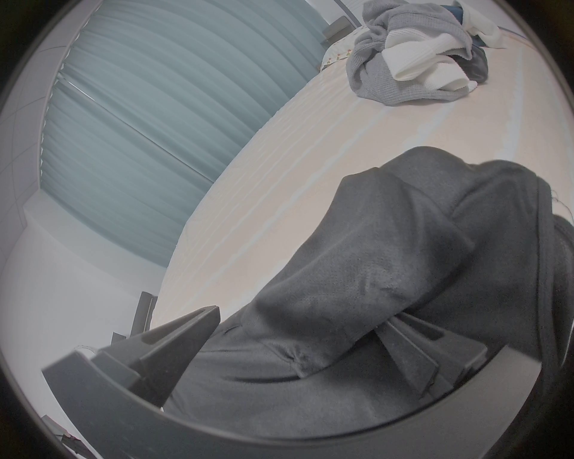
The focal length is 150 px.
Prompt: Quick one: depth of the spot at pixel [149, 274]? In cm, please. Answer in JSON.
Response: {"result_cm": 168.0}

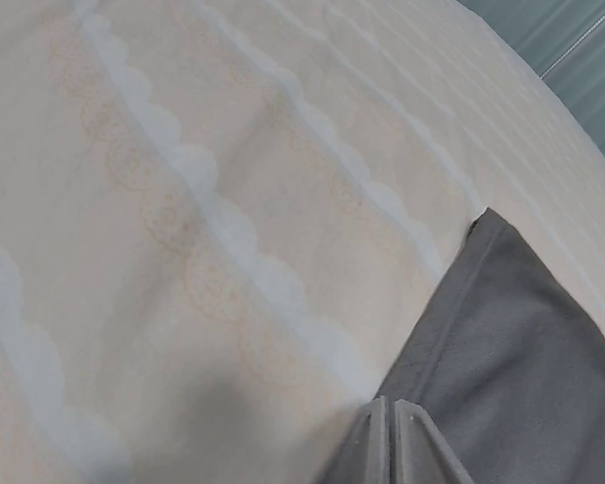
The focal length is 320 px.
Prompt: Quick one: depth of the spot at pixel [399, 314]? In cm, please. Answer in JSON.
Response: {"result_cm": 13.0}

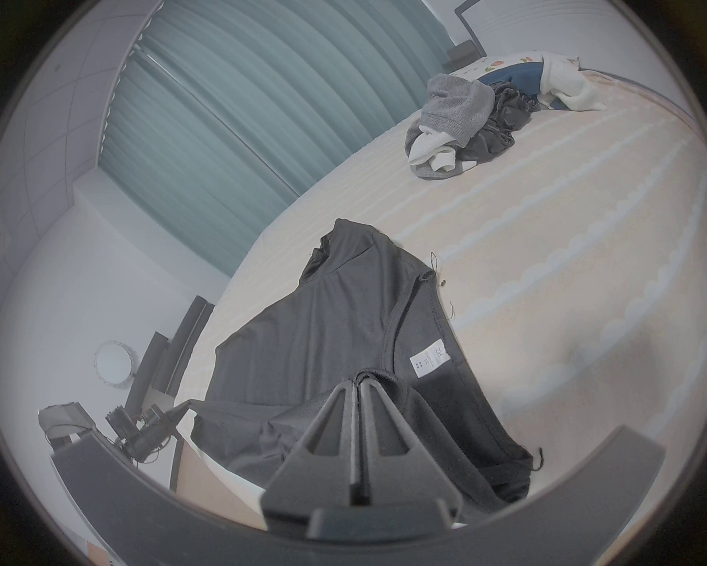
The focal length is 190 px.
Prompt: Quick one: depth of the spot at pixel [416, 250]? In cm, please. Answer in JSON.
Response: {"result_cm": 23.4}

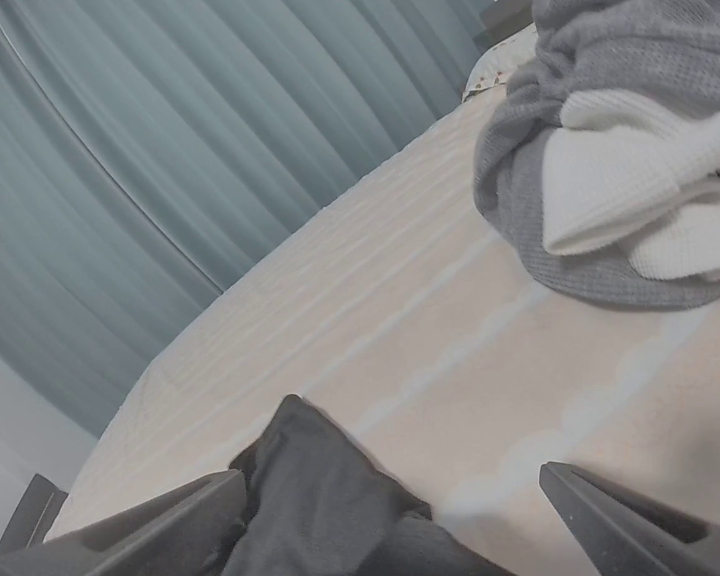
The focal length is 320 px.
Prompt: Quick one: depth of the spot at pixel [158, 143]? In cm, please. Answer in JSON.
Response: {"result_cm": 115.7}

